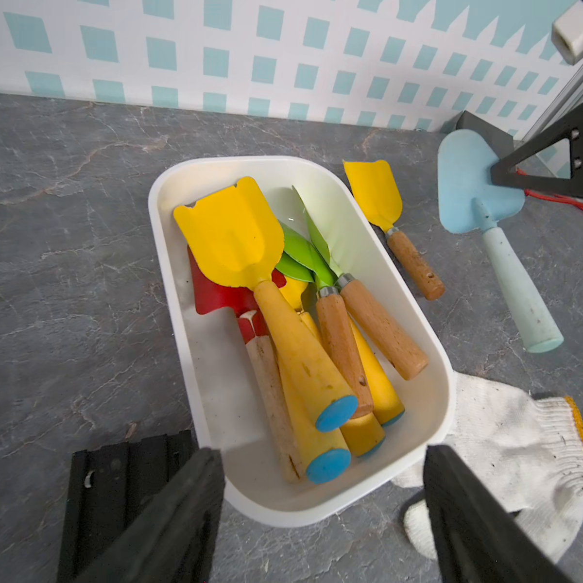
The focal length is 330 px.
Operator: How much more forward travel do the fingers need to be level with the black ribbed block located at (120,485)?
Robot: 4.6 cm
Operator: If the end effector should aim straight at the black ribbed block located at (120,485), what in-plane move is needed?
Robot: left by 10.5 cm and down by 7.9 cm
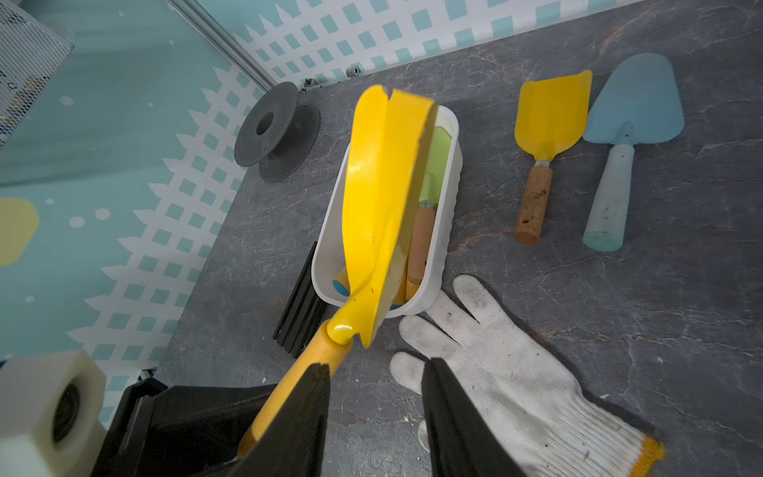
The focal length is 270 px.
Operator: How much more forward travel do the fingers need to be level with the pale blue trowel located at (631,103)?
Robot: 22.8 cm
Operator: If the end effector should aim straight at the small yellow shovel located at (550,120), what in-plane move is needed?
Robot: right by 19.6 cm and up by 5.7 cm
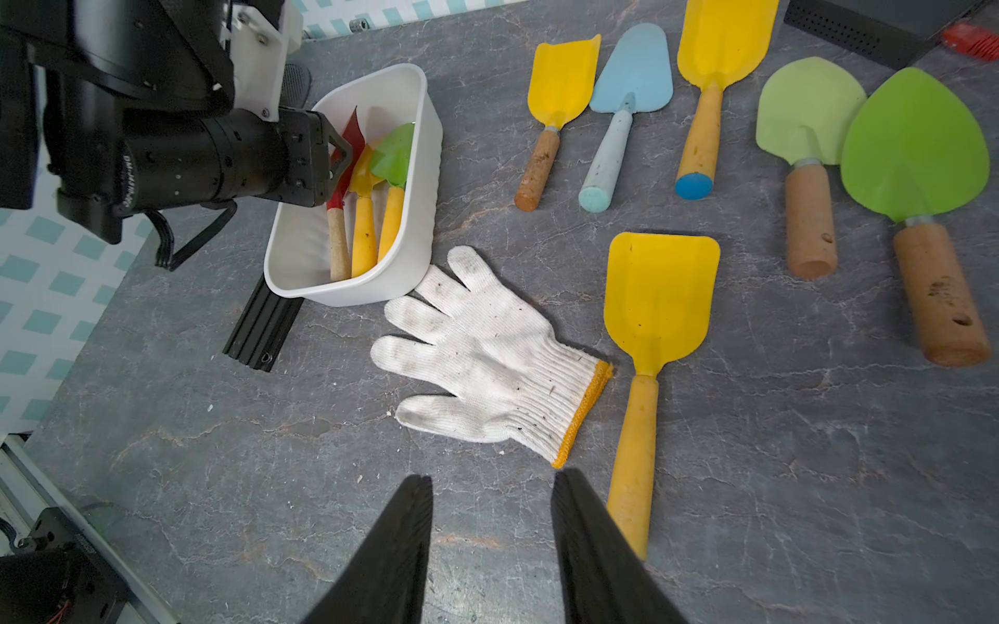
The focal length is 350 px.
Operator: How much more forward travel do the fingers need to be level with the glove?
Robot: 18.6 cm
